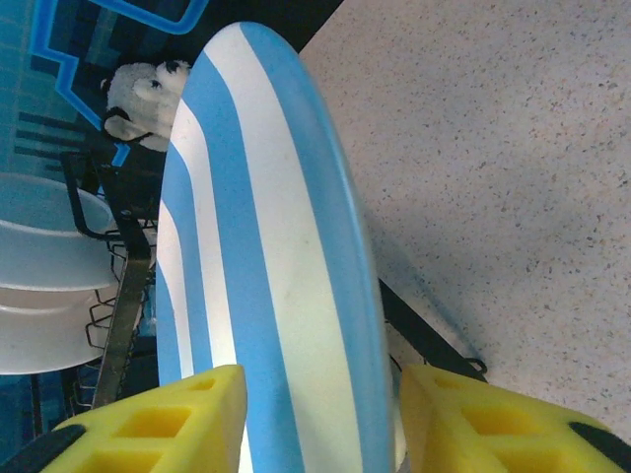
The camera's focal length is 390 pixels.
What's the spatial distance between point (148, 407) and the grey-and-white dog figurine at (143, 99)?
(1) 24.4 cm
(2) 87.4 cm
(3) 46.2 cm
3
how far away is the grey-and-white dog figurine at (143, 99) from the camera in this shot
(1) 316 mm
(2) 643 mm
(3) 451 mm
3
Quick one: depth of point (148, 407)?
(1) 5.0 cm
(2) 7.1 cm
2
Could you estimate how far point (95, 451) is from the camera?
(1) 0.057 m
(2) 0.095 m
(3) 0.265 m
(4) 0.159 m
1
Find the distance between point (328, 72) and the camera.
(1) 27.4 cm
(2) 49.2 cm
2
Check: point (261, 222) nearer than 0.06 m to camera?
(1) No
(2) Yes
1
